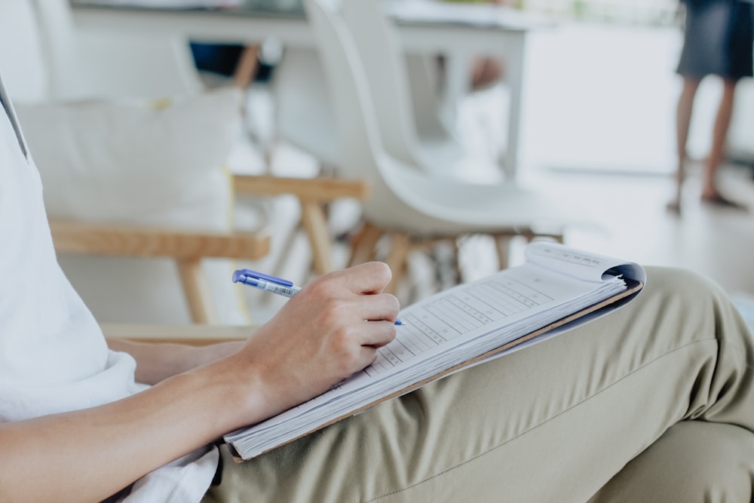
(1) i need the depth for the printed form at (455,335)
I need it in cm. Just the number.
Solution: 82.3
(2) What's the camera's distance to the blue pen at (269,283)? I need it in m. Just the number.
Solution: 0.871
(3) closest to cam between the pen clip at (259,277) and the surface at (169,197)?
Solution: pen clip at (259,277)
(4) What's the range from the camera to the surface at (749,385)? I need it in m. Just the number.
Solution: 0.859
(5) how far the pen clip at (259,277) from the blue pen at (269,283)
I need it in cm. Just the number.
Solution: 0.9
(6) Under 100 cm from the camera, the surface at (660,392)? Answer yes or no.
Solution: Yes.
